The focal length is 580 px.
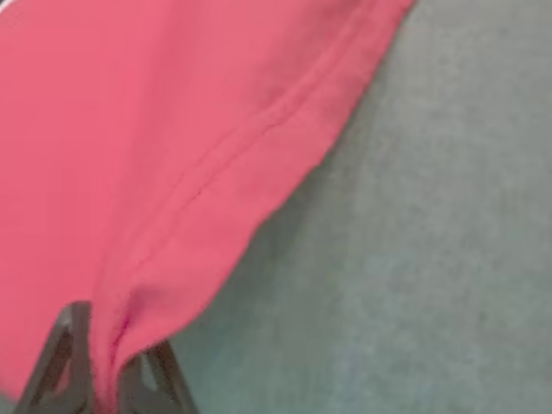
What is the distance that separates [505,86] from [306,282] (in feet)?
0.402

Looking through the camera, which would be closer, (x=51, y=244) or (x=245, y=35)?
(x=51, y=244)

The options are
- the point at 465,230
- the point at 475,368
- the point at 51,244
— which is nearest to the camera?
the point at 51,244

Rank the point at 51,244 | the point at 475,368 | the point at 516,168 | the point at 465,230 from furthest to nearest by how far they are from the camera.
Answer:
1. the point at 516,168
2. the point at 465,230
3. the point at 475,368
4. the point at 51,244

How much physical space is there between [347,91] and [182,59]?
5.8 centimetres

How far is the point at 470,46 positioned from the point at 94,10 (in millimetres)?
148

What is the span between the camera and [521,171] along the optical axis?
0.739 feet

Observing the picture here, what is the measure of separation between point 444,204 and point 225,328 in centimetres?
8.4

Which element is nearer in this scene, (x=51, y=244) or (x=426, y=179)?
(x=51, y=244)

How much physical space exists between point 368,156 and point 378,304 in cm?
5.6

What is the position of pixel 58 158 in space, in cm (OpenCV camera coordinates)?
(-6.4, -1.6, 16.9)

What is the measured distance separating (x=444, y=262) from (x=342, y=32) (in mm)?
92

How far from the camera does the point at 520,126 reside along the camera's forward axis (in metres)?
0.240

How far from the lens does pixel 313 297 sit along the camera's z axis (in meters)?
0.178

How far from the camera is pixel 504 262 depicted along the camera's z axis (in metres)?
0.199

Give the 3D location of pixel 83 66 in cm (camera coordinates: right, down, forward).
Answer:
(-6.4, -4.9, 19.5)

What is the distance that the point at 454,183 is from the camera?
216 mm

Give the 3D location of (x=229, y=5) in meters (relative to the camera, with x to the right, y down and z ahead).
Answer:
(-0.017, -0.072, 0.221)

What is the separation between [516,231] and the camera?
208mm

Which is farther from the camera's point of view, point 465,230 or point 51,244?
point 465,230

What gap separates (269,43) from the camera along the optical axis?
21.0cm

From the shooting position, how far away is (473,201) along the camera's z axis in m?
0.212

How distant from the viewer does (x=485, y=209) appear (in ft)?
0.692
